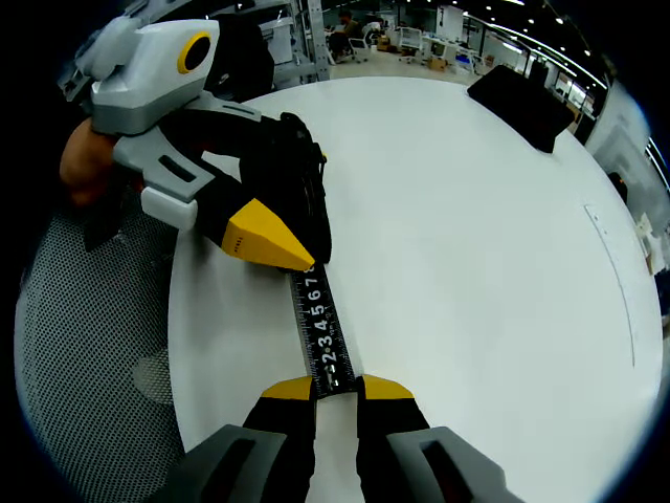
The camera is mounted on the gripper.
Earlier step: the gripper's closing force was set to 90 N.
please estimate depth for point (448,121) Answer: Around 24.2 centimetres.
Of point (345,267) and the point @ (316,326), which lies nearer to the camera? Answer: The point @ (316,326).
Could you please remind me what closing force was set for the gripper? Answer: The gripper's closing force was set to 90 N.
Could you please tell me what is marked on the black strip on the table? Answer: White numbers and ruler lines
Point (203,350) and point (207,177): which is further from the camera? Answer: Point (203,350).
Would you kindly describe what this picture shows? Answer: Two grippers with yellow-tipped fingers are at a black strip on a white table, with an office area in the background.
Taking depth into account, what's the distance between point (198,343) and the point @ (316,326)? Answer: Around 10.2 centimetres.
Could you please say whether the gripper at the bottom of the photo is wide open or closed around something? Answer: Closed around the strip's end
